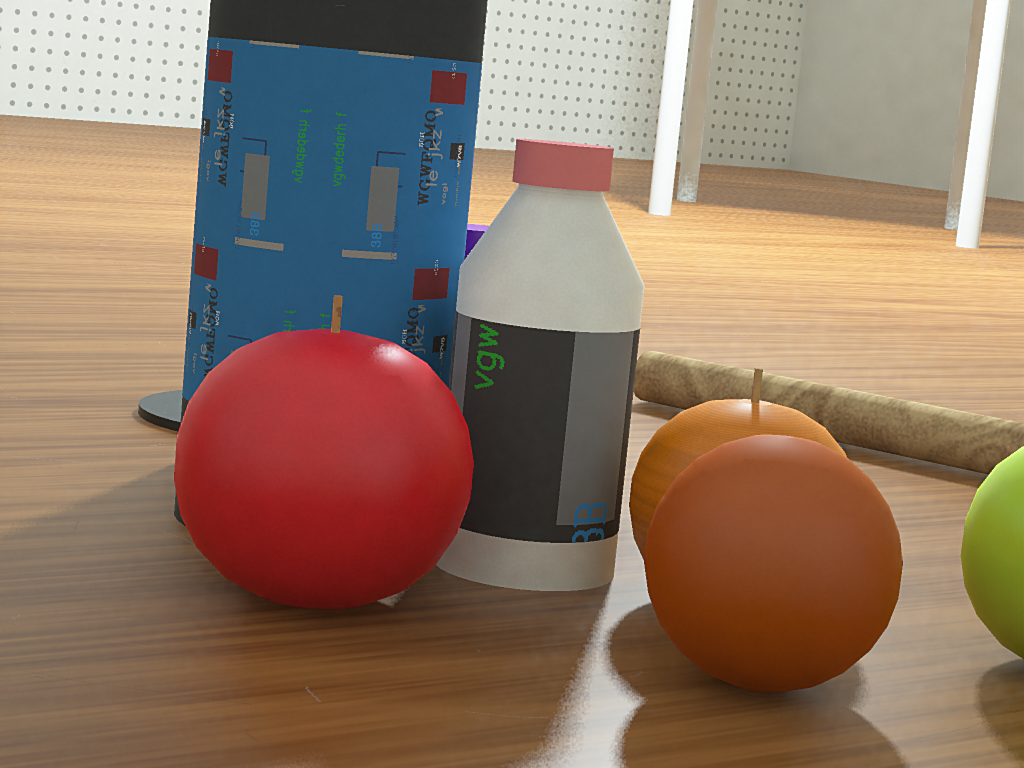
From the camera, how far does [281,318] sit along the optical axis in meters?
0.610

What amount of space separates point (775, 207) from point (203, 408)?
2.451 meters

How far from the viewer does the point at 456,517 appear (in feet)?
1.803

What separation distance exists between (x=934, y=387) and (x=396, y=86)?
24.03 inches

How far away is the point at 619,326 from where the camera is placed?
0.598 meters

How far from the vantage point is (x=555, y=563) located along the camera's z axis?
601 mm

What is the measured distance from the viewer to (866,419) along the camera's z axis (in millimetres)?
894

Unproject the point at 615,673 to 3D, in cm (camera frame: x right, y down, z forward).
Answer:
(2.7, 7.6, 52.4)

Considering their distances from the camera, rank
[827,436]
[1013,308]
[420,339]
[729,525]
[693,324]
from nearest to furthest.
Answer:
[729,525]
[827,436]
[420,339]
[693,324]
[1013,308]

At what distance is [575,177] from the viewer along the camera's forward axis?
596 millimetres

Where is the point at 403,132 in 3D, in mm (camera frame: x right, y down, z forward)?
(-33, -77, 607)

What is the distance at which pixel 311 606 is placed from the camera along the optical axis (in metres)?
0.547

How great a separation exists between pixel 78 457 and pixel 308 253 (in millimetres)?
169

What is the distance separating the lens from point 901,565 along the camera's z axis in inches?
20.03

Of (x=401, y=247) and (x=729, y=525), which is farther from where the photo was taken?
(x=401, y=247)

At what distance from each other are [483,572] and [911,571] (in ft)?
0.526

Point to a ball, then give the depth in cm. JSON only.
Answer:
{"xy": [773, 563], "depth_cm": 48.7}
